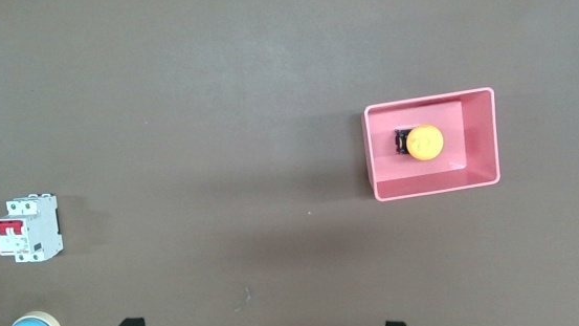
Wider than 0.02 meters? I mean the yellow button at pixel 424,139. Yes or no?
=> Yes
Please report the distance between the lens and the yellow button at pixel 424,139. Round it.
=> Roughly 0.44 meters
